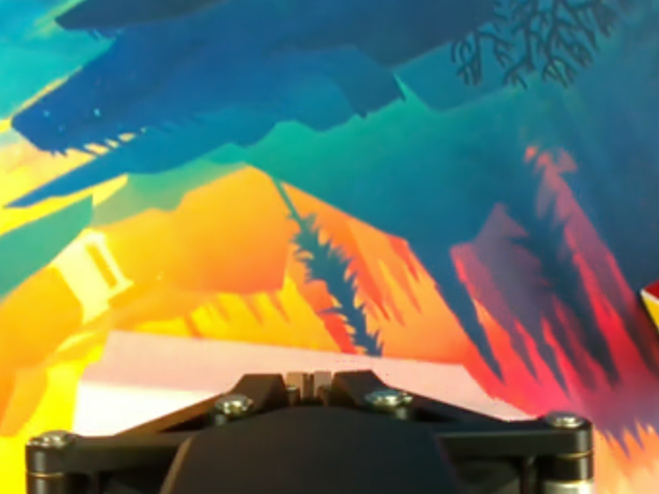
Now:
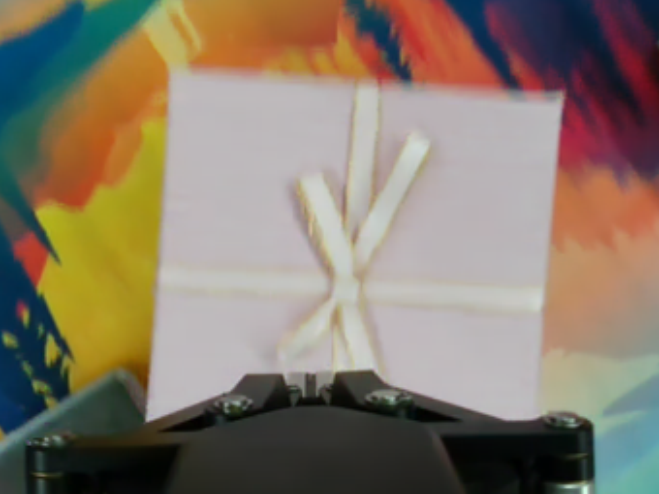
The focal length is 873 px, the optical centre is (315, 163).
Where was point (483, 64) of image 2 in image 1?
[446, 315]
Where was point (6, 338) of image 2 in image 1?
out of view
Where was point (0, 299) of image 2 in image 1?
out of view
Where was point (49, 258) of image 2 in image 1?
out of view
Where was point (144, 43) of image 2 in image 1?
[56, 281]
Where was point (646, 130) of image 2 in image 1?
[613, 393]
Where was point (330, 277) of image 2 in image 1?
out of view
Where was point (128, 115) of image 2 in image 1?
[34, 361]
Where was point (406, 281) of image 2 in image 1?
out of view
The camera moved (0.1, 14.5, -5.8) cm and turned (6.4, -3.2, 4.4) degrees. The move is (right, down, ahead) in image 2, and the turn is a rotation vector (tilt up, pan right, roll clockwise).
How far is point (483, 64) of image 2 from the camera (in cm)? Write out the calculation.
Same point in image 1: (446, 315)
Lens distortion: small
Corrected for the turn = (446, 315) rotated by (-6.4, 3.2, -4.4) degrees = (516, 407)
Parallax in y = 407 - 64 = 343 px
Pixels from centre = 407 - 163 = 244 px
Depth = (focal length * move down - pixels from centre * move ahead) / parallax = (873 * 14.5 - 244 * (-5.8)) / 343 = (12658.5 - (-1415.2)) / 343 = 14073.7 / 343 = 41.0 cm
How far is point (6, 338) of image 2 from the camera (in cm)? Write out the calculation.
Same point in image 1: out of view, so can't triangulate
Depth by eye ~ 39.6 cm
